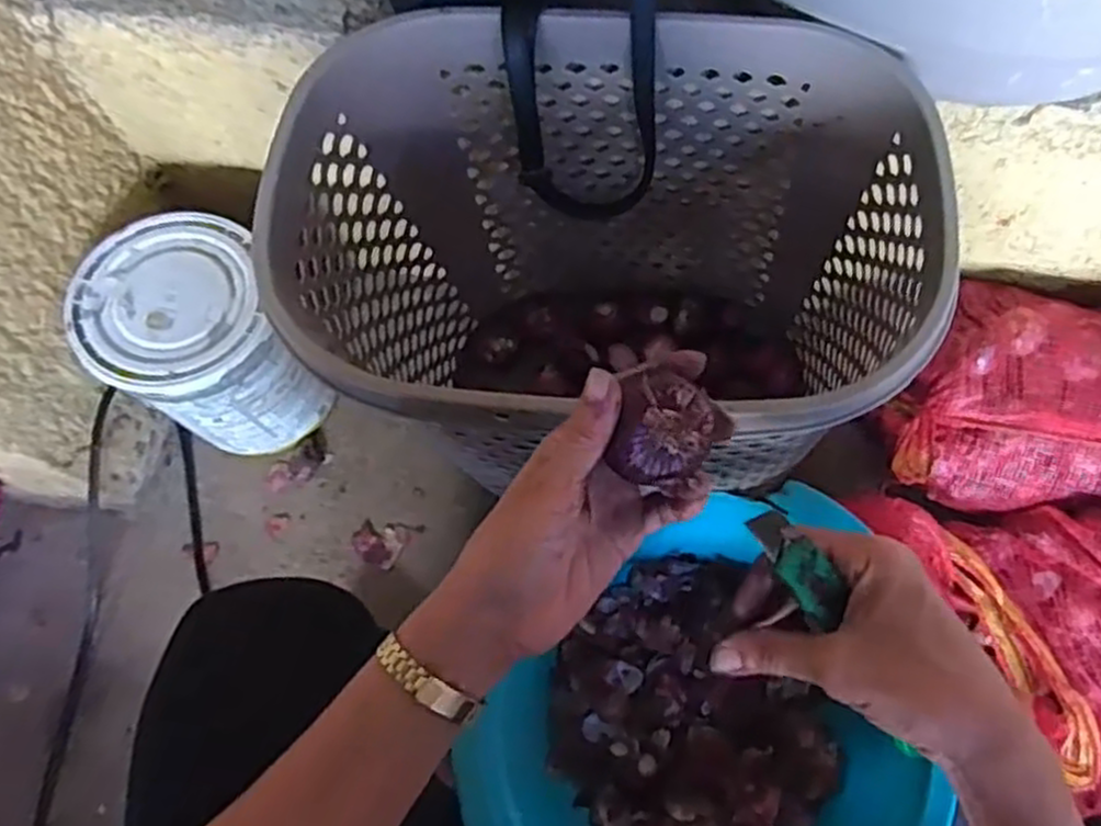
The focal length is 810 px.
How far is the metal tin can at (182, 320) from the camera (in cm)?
79.8
